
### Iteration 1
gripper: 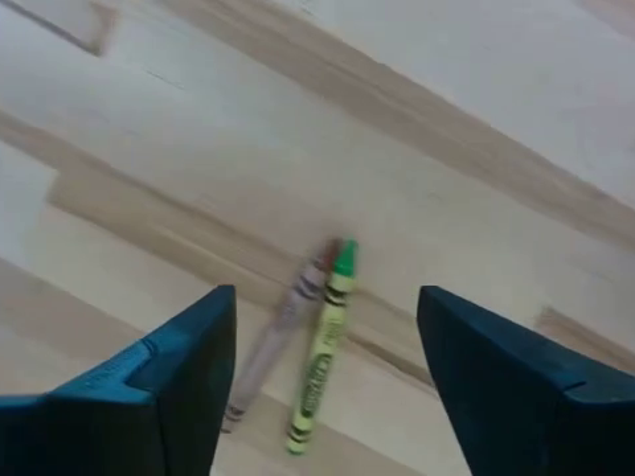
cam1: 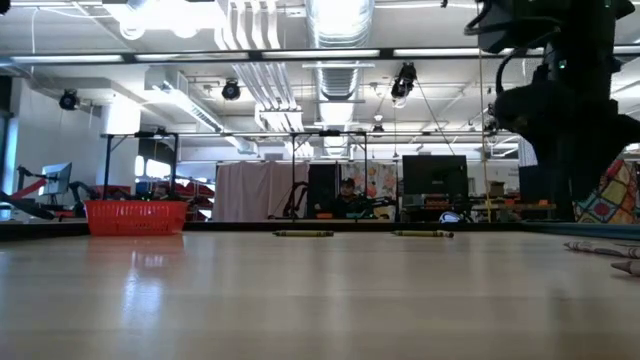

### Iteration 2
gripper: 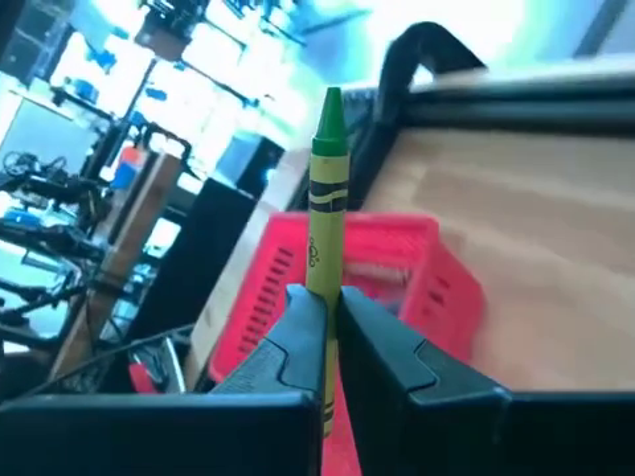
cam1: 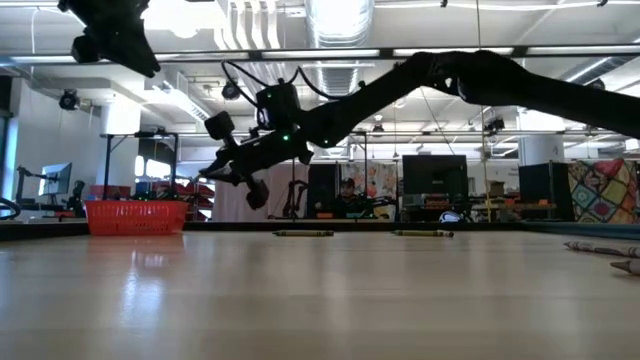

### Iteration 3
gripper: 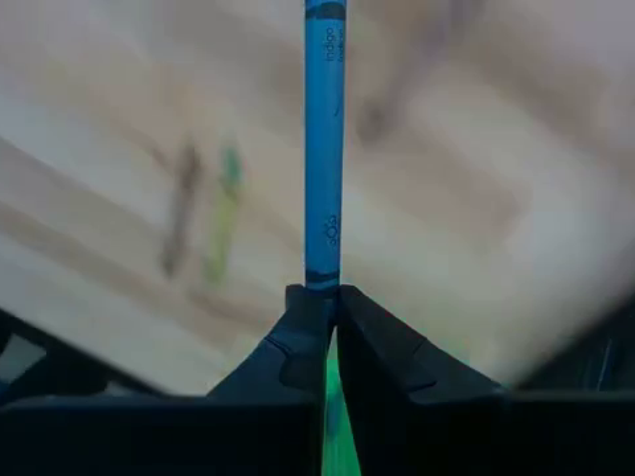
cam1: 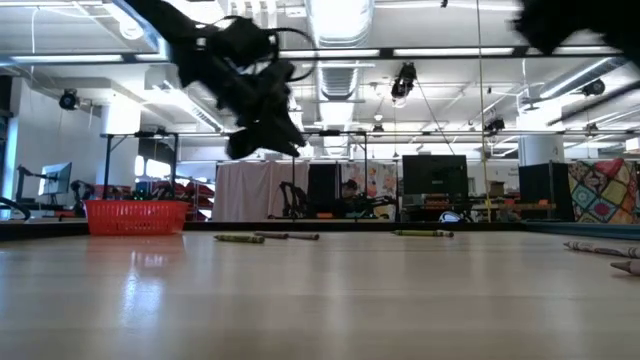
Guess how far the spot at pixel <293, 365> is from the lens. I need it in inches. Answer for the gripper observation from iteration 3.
2.6 inches, roughly.
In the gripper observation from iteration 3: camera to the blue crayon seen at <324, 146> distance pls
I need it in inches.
Depth: 3.4 inches.
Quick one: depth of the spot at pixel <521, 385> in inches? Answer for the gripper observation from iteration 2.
Approximately 6.8 inches.
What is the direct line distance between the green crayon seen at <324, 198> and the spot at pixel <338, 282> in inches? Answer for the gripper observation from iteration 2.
The distance is about 0.8 inches.
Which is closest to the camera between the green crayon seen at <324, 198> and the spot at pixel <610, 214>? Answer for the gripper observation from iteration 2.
Pretty sure it's the green crayon seen at <324, 198>.
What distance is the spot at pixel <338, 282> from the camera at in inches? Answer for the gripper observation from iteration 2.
Roughly 3.9 inches from the viewpoint.
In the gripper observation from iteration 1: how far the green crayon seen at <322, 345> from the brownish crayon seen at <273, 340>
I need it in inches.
The distance is about 0.8 inches.
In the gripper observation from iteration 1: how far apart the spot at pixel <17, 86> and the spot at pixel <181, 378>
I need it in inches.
Approximately 5.6 inches.
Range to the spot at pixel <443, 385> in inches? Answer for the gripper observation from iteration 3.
It's about 2.4 inches away.
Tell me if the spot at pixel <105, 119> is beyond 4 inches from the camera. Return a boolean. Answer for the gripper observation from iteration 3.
True
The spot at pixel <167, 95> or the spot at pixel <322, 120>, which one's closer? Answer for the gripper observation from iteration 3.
The spot at pixel <322, 120> is nearer the lens.
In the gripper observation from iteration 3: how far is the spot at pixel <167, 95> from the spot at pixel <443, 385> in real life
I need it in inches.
It comes to 8.6 inches.
